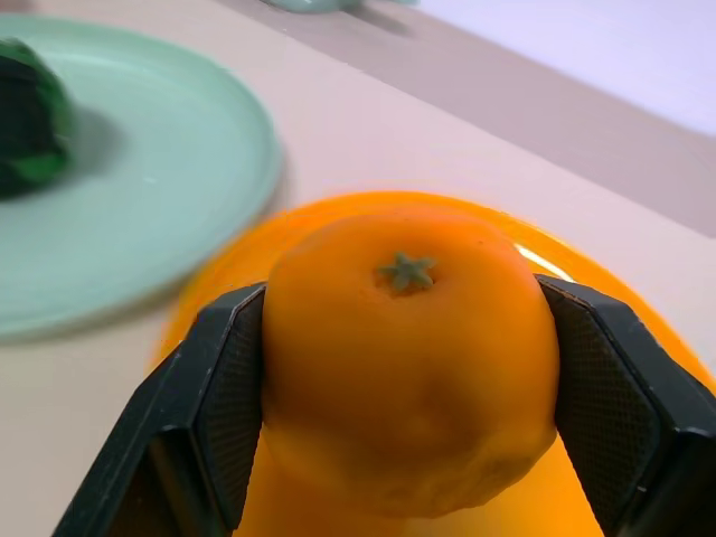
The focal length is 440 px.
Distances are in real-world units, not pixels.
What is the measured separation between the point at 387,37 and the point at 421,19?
8.4 cm

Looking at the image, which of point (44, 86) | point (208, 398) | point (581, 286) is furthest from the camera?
point (44, 86)

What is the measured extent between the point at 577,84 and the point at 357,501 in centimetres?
47.4

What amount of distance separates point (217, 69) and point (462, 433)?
0.228 meters

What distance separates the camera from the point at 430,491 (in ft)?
0.250

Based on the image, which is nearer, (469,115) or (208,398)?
(208,398)

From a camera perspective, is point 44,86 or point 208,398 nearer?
point 208,398

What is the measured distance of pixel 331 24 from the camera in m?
0.396

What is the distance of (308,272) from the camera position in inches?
3.33

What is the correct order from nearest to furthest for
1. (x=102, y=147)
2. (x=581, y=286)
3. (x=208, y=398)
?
(x=208, y=398) < (x=581, y=286) < (x=102, y=147)

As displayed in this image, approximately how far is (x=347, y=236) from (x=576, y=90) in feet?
1.416

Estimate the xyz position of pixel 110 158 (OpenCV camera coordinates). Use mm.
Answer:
(-110, -49, 199)

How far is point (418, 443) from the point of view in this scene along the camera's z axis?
2.81 inches

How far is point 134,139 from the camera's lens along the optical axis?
0.212 metres

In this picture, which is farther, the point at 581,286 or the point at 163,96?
the point at 163,96

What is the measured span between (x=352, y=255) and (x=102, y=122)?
0.190 m

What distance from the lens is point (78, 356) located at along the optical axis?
135 mm

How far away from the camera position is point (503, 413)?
0.072 m

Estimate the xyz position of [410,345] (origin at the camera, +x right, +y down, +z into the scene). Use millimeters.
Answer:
(9, 13, 73)

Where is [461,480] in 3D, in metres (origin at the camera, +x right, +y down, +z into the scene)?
(0.019, 0.037, 0.076)

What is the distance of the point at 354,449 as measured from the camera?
0.242 ft

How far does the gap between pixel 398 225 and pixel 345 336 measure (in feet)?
0.096

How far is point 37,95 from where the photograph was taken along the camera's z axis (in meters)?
0.156
